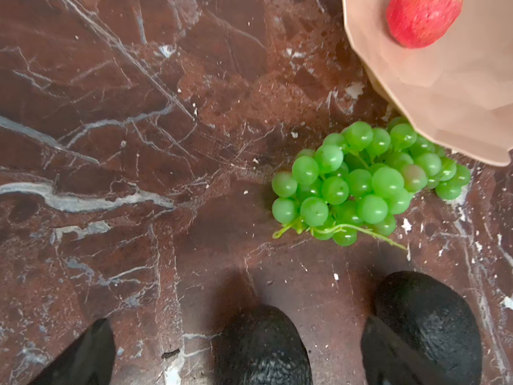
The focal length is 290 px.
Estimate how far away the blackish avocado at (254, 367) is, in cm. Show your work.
Real size ≈ 5.5 cm
Edge pixels: (215, 367), (310, 367)
Size in pixels = 310 − 215 = 95 px
Depth = focal length × real size / size in pixels = 290 × 5.5 / 95 = 16.8 cm
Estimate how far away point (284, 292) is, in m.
0.22
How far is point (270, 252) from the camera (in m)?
0.22
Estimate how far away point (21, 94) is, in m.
0.20
